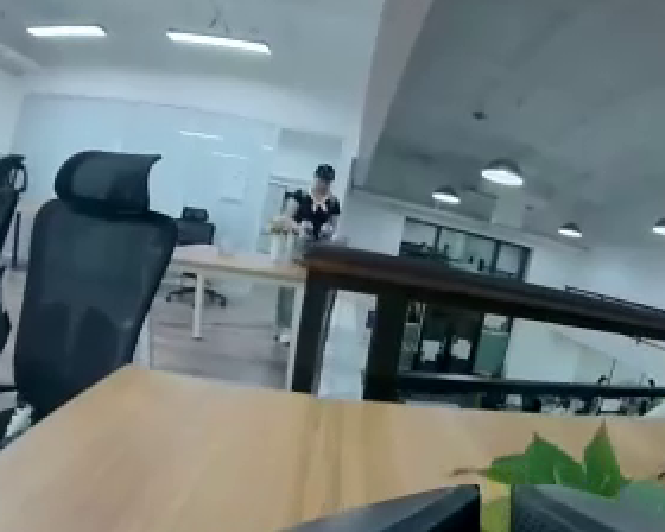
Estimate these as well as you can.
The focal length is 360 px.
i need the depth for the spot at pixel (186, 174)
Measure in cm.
496
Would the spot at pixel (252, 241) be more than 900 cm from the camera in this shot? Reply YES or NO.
NO
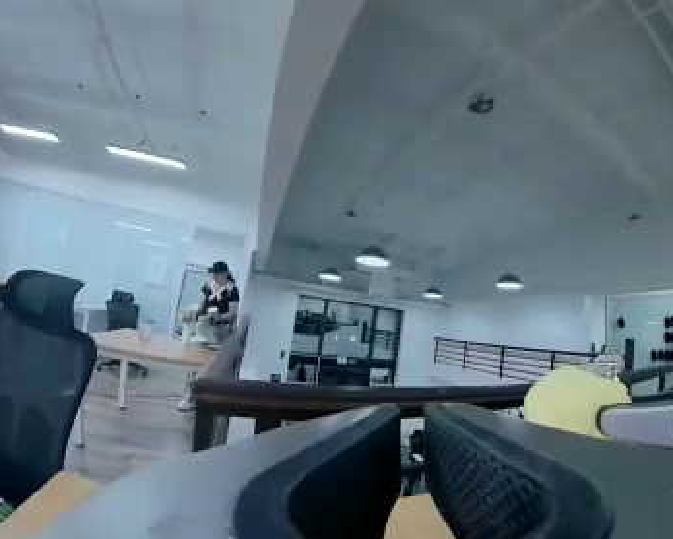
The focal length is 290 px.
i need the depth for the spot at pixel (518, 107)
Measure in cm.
238
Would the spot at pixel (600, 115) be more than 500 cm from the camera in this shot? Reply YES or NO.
NO
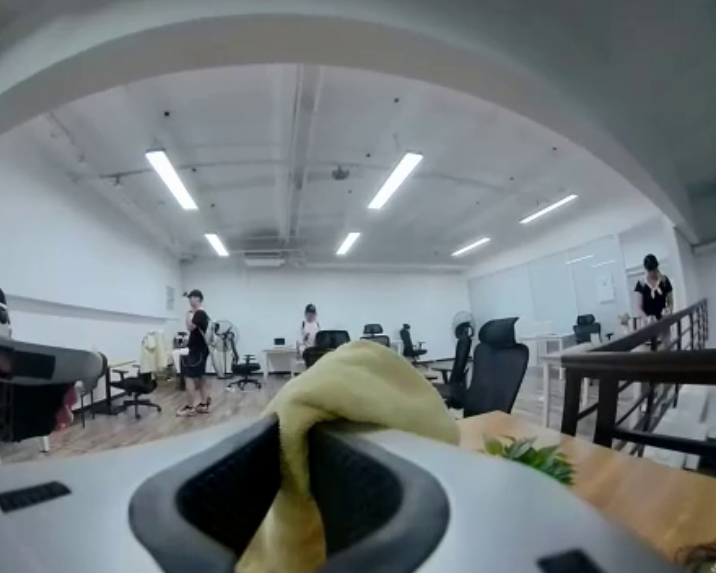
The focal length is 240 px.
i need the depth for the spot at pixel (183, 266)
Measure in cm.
483
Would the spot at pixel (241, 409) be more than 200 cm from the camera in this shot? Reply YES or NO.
YES
